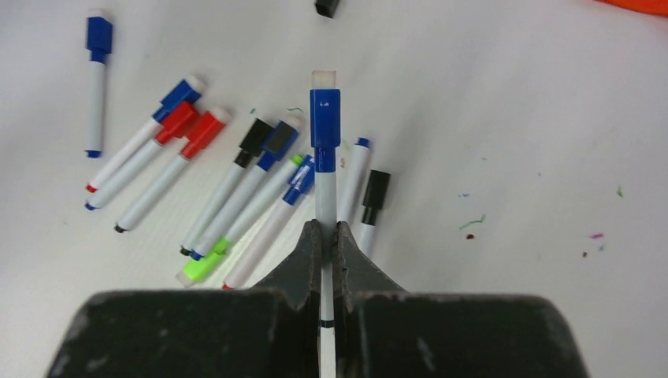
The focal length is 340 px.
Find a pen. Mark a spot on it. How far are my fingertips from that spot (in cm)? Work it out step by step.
Where the fingertips would meet: at (328, 228), depth ≈ 15.0 cm
Pen: at (217, 117), depth ≈ 22.8 cm
Forward = object depth - fingertip depth = 22.8 - 15.0 = 7.8 cm
Right of the fingertips ≈ -7.6 cm
Down from the fingertips ≈ -6.5 cm
Total distance = √(forward² + right² + down²) = √(7.8² + (-7.6)² + (-6.5)²) = 12.7 cm
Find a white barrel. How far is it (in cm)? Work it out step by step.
Position in the image: (138, 210)
Edge pixels: (119, 231), (185, 158)
Size in pixels = √((185 - 119)² + (231 - 158)²) = 98 px
Actual size ≈ 7.0 cm
Distance from the camera = focal length × actual size / size in pixels = 340 × 7.0 / 98 = 24.3 cm
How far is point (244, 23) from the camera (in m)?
0.243
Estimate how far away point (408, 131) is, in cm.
21.8
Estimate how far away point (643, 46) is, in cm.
20.1
